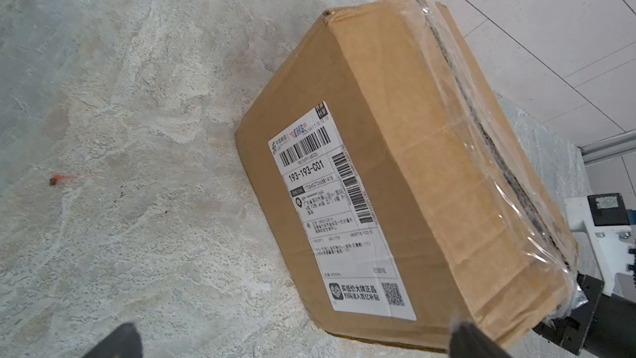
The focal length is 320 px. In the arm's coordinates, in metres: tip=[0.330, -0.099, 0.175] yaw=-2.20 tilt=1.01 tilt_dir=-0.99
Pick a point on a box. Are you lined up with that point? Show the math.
Box: pixel (398, 172)
Going straight down, the gripper lands at: (174, 332)
Offset right in the image: about 0.070 m
Offset up in the image: about 0.068 m
Image right, in the arm's axes = (cos(yaw), sin(yaw)) = (cos(-2.20), sin(-2.20)) = (-0.589, -0.808)
Image up, in the arm's axes = (-sin(yaw), cos(yaw)) = (0.808, -0.589)
Move = offset right * image right + offset up * image up = 0.070 * (-0.589, -0.808) + 0.068 * (0.808, -0.589) = (0.014, -0.097) m
New position = tip + move = (0.330, -0.099) + (0.014, -0.097) = (0.344, -0.196) m
Length of the move = sqrt(0.014^2 + (-0.097)^2) = 0.098 m
Lined up (within 0.02 m)? 0.098 >= 0.02, so no
